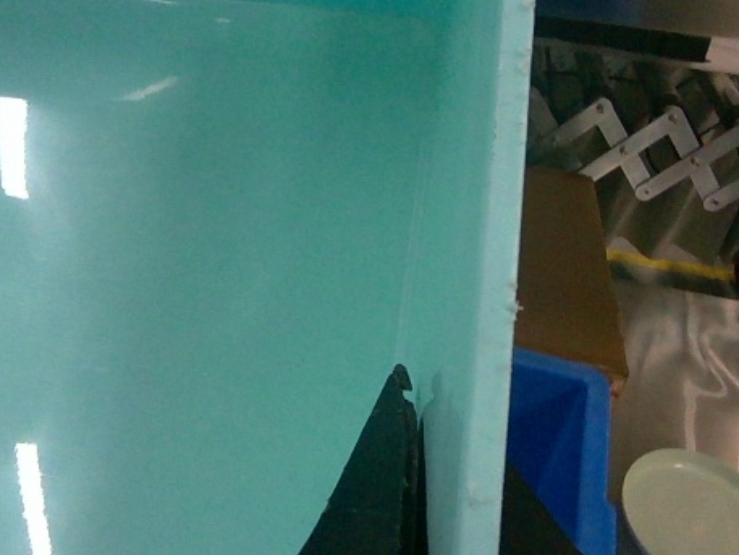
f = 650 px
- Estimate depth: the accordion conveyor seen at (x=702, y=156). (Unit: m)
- 1.118 m
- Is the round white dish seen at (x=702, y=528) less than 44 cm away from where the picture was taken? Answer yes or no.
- no
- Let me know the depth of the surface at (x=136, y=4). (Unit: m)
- 0.179 m
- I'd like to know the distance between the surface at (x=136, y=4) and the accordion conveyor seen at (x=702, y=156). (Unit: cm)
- 114.4 cm
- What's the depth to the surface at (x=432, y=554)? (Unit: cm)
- 7.6 cm
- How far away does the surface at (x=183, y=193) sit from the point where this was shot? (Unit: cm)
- 17.2 cm
